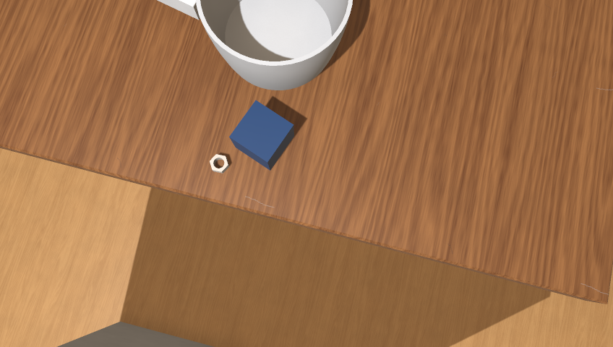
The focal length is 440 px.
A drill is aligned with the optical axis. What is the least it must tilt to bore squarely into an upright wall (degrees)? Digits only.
80
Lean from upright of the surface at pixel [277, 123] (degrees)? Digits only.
90
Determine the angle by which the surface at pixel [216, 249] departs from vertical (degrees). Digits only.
90
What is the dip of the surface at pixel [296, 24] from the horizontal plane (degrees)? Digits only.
0
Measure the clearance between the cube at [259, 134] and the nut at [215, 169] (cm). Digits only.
1.1
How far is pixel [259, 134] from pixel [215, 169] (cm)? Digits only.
5.0
